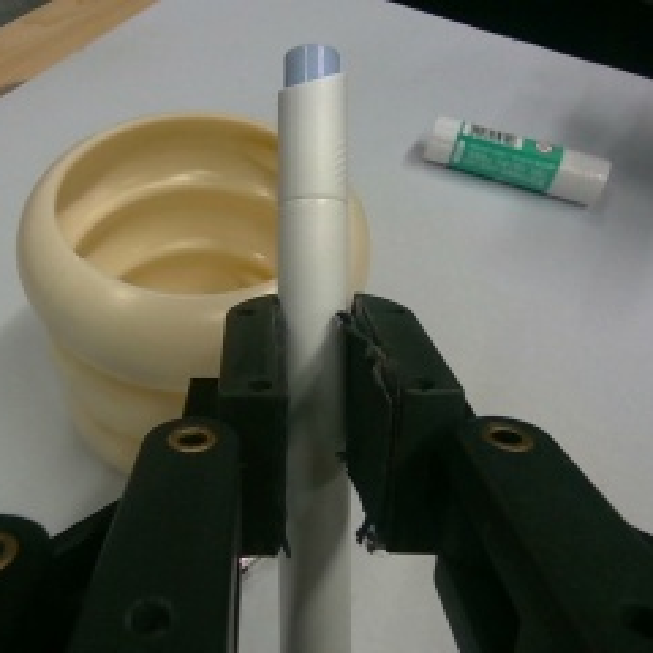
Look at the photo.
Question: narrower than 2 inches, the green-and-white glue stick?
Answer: yes

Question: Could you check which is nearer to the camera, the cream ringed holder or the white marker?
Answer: white marker

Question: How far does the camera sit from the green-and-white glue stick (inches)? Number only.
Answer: 12.6

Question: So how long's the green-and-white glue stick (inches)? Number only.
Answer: 3.9

